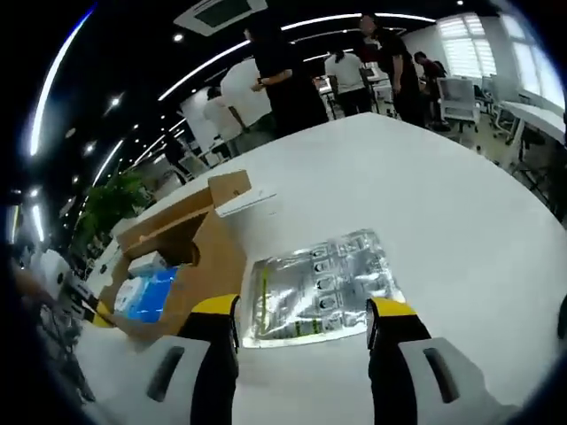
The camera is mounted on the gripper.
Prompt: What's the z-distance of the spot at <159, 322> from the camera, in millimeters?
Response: Depth: 95 mm.

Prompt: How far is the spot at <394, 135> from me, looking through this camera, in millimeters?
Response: Roughly 440 mm from the viewpoint.

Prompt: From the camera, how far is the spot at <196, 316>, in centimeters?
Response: That's 7.6 cm.

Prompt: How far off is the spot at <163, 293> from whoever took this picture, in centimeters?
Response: It's 16.0 cm away.

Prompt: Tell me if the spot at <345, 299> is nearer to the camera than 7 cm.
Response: no

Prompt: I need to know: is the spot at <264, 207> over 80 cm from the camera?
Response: no

